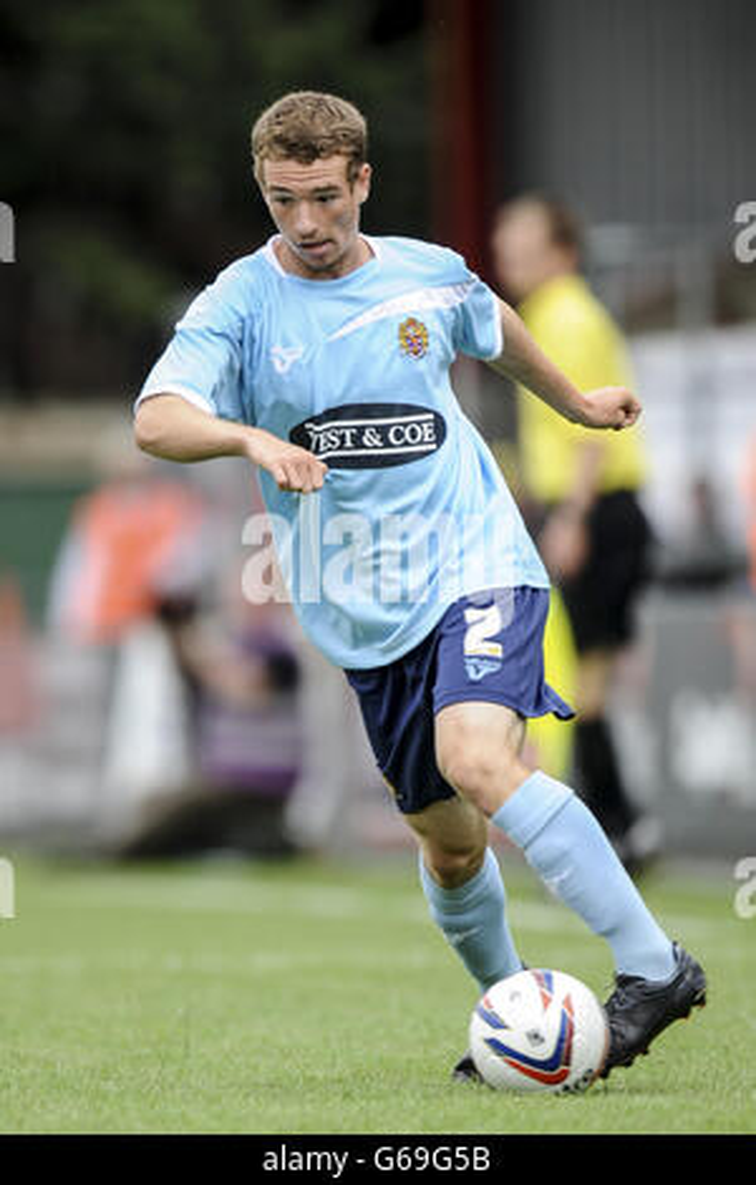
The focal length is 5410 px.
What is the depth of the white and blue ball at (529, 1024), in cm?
1078.1
